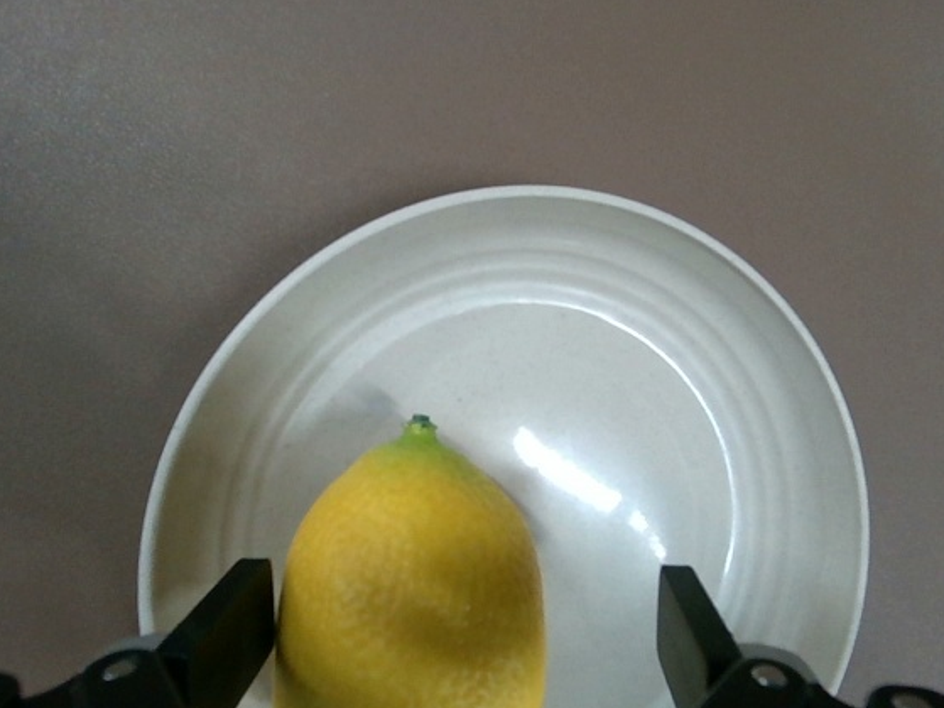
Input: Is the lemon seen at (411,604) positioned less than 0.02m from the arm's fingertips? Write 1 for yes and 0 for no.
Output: 0
